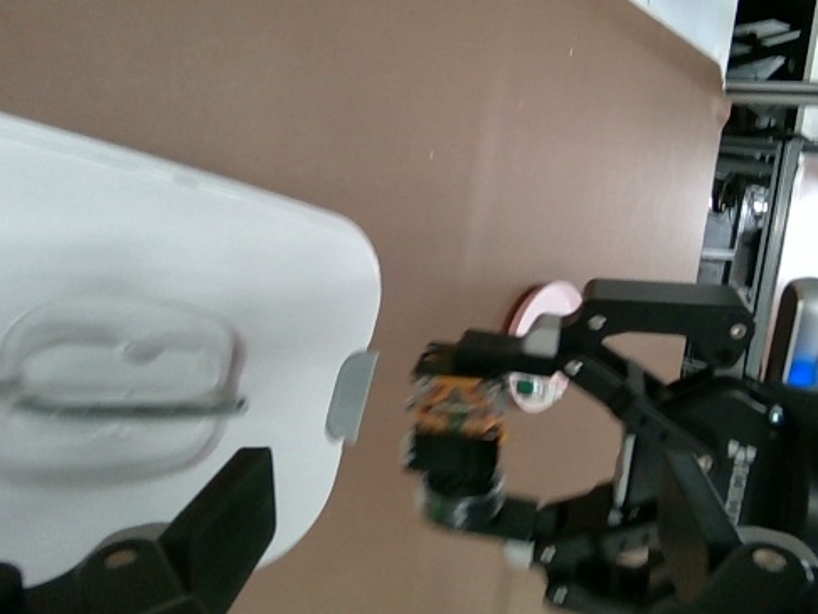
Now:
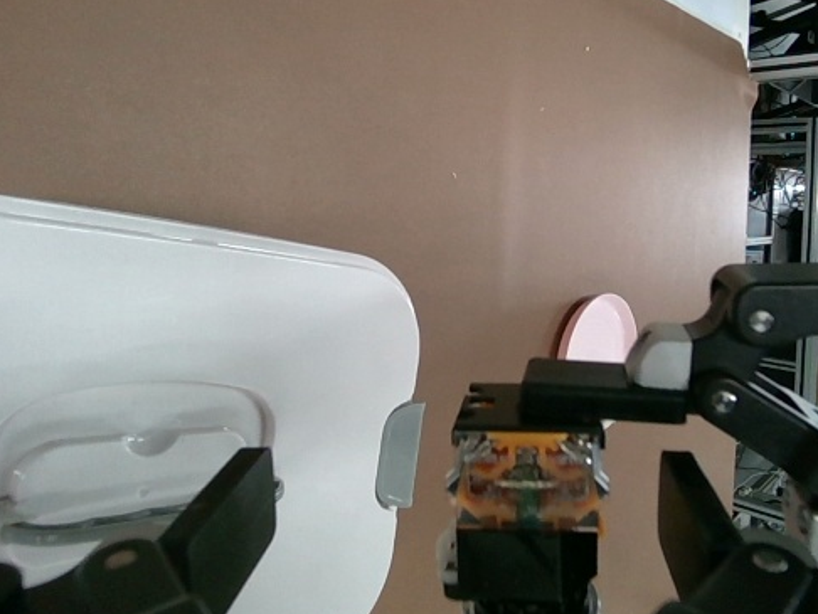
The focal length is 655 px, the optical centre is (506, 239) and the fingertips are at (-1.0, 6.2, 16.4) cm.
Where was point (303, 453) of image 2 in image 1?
[268, 381]
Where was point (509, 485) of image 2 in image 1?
[444, 409]
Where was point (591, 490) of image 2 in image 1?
[493, 414]
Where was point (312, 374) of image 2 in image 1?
[282, 314]
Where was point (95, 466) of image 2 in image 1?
[92, 364]
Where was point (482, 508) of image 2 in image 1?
[427, 421]
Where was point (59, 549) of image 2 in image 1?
[59, 426]
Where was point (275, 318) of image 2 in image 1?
[255, 262]
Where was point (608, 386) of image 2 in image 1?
[507, 352]
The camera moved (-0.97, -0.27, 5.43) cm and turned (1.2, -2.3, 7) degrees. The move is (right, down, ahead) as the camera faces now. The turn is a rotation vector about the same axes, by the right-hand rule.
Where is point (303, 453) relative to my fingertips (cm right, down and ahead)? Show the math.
Same point in image 1: (268, 381)
Lens distortion: small
Corrected for the turn = (268, 381) rotated by (-1.2, 2.3, -7) degrees = (316, 420)
Disparity in y = 420 − 453 = -33 px
Pixels from centre = 420 − 239 = 181 px
Depth = (focal length × move down − pixels from centre × move ahead) ÷ disparity = (655 × (-0.27) − 181 × 5.43) ÷ (-33) = (-176.85 − 982.83) ÷ (-33) = -1159.68 ÷ (-33) = 35.1 cm
Right of the camera = (x − centre x) × depth ÷ focal length = (303 − 506) × 35.1 ÷ 655 = -10.9 cm
Down from the camera = (y − centre y) × depth ÷ focal length = (453 − 239) × 35.1 ÷ 655 = 11.5 cm
Offset = (right, down, depth) − fingertips = (-10.9, 11.5, 35.1) − (-1.0, 6.2, 16.4) = (-9.9, 5.3, 18.7) cm
If I closed now, would that point be between the fingertips? no
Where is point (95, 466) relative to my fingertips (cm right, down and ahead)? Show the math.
Same point in image 1: (92, 364)
Lens distortion: small
Corrected for the turn = (92, 364) rotated by (-1.2, 2.3, -7) degrees = (145, 422)
Disparity in x = 145 − 95 = 50 px
Pixels from centre = 145 − 506 = -361 px
Depth = (focal length × move right − pixels from centre × move ahead) ÷ disparity = (655 × (-0.97) − (-361) × 5.43) ÷ 50 = (-635.35 − (-1960.23)) ÷ 50 = 1324.88 ÷ 50 = 26.5 cm
Right of the camera ≈ -16.9 cm
Down from the camera ≈ 9.3 cm
Offset = (right, down, depth) − fingertips = (-16.9, 9.3, 26.5) − (-1.0, 6.2, 16.4) = (-15.9, 3.1, 10.1) cm
If I closed now, would that point be between the fingertips? no
